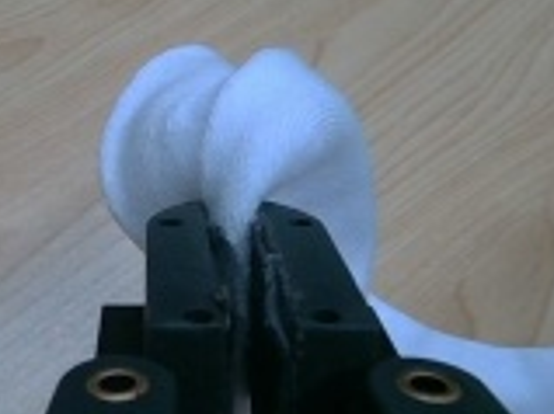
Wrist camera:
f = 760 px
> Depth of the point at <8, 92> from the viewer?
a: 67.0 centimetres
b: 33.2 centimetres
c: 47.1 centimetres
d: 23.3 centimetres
d
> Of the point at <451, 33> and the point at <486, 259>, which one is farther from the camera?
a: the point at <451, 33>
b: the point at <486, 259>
a
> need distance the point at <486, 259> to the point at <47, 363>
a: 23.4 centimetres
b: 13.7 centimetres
b
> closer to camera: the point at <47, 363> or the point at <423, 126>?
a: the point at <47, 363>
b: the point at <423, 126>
a
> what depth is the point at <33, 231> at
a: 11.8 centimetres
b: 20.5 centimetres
b
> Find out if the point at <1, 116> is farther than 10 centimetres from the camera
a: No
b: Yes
b
